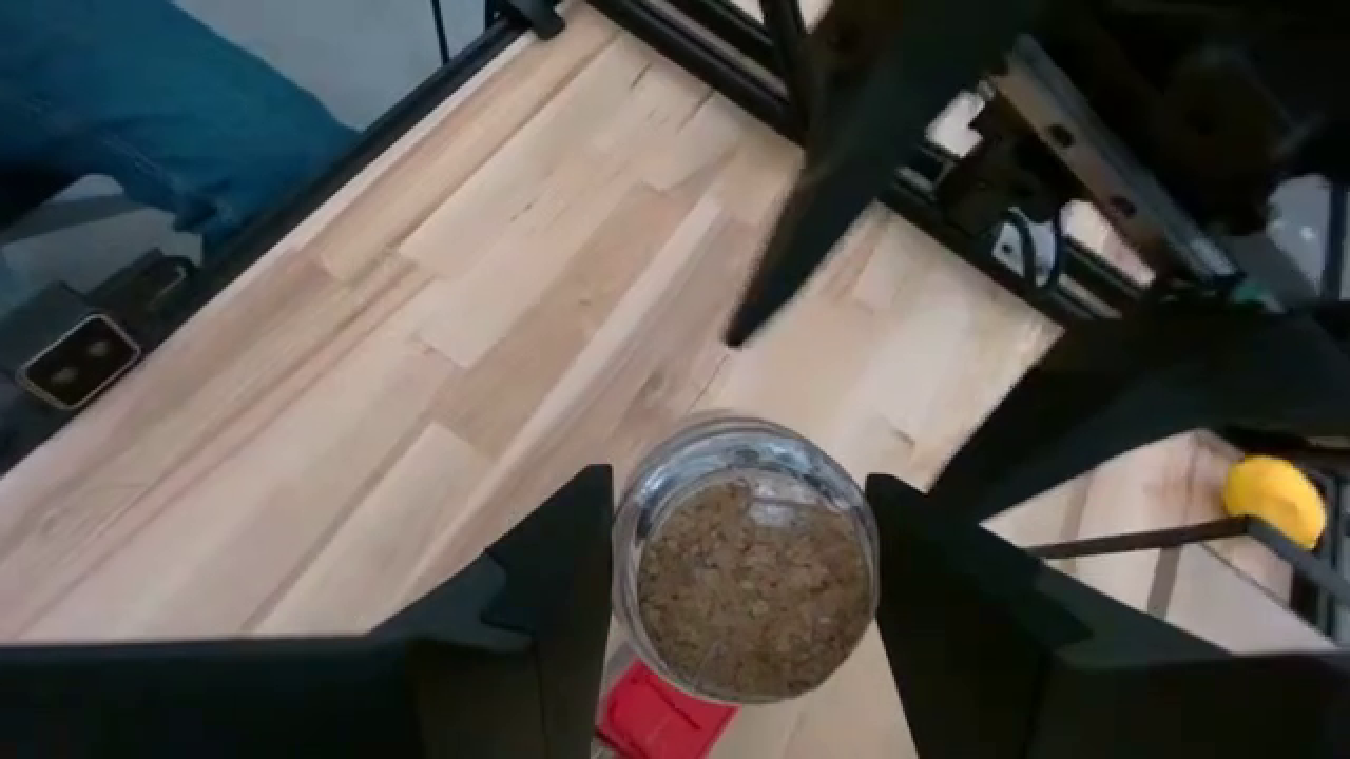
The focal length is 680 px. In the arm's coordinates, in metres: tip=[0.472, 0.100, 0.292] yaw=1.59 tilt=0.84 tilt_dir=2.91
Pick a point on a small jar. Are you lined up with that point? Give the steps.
Small jar: pixel (747, 593)
Spot straight below the gripper: (743, 501)
Gap right in the picture: about -0.007 m
Gap up in the picture: about -0.018 m
Picture right, in the arm's axes = (cos(yaw), sin(yaw)) = (cos(1.59), sin(1.59)) = (-0.019, 1.000)
Picture up, in the arm's axes = (-sin(yaw), cos(yaw)) = (-1.000, -0.019)
Move = gap right * picture right + gap up * picture up = -0.007 * (-0.019, 1.000) + (-0.018) * (-1.000, -0.019) = (0.018, -0.007) m
New position = tip + move = (0.472, 0.100) + (0.018, -0.007) = (0.490, 0.093) m
Length of the move = sqrt(0.018^2 + (-0.007)^2) = 0.019 m
Lined up (within 0.02 m)? 0.019 < 0.02, so yes
